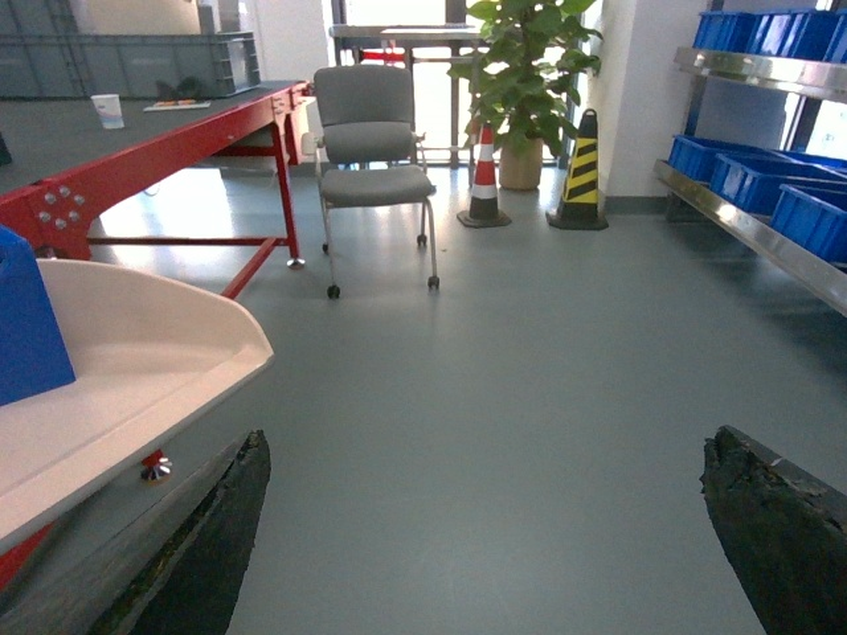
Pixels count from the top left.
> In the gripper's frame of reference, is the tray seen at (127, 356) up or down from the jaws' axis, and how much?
down: 100 mm
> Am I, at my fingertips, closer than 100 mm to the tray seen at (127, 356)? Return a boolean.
false
